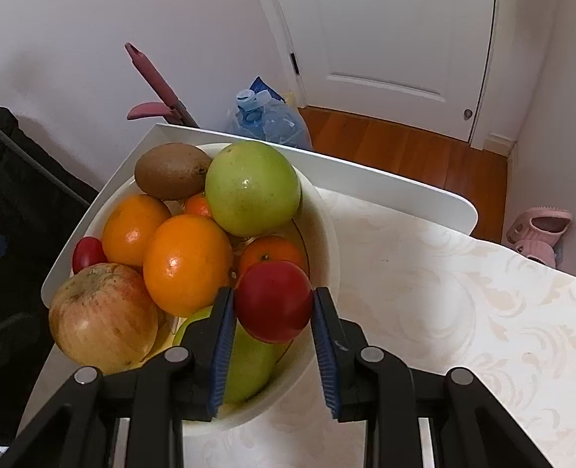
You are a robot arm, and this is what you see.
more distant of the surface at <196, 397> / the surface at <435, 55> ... the surface at <435, 55>
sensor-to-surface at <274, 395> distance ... 0.13 metres
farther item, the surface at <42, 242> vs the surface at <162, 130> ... the surface at <42, 242>
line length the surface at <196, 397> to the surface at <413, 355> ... 0.13 metres
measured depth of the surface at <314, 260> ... 0.17 metres
